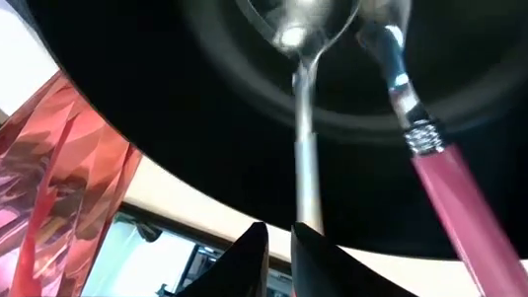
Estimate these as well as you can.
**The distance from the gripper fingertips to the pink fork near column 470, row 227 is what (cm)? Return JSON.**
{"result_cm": 6}

